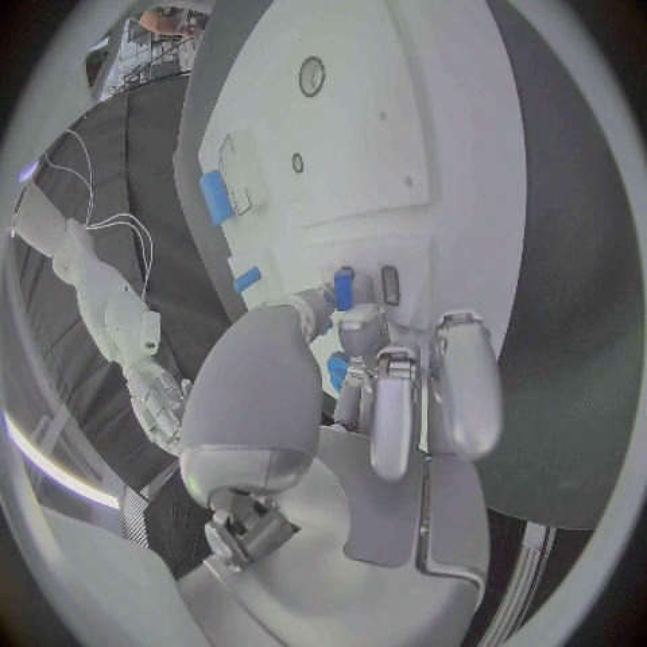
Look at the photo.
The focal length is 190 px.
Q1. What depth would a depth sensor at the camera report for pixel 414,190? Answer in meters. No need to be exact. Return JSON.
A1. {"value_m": 0.08}

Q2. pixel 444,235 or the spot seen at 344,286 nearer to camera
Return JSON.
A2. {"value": "pixel 444,235"}

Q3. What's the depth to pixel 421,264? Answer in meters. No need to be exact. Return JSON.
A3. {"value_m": 0.10}

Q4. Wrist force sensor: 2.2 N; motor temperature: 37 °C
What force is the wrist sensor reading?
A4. The wrist force sensor reads 2.2 N.

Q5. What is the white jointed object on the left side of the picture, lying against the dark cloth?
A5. A robotic arm and hand

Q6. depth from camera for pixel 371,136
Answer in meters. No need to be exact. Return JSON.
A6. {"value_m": 0.08}

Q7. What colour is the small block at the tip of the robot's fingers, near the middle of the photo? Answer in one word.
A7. Blue

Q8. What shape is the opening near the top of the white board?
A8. Round, like a circle

